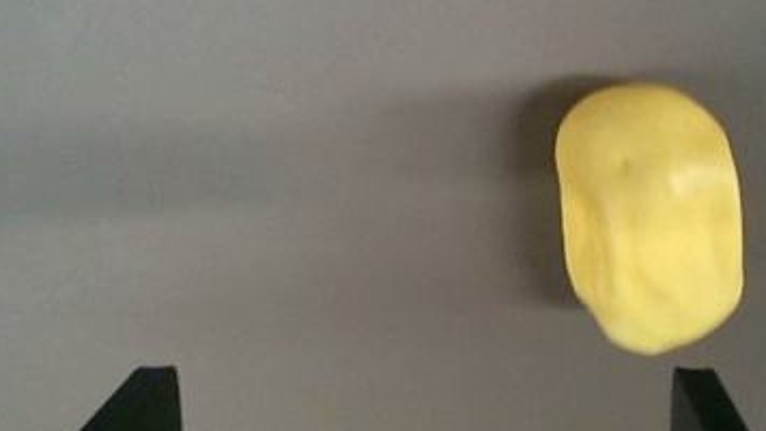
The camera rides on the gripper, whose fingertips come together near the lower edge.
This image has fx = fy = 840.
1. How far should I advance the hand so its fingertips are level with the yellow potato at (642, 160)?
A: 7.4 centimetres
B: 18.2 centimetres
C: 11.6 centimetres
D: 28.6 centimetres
A: 7.4 centimetres
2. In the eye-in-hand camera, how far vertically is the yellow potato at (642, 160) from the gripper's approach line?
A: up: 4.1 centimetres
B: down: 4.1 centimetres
A: up: 4.1 centimetres
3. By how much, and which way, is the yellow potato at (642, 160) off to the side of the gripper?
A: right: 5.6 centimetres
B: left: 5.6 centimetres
A: right: 5.6 centimetres
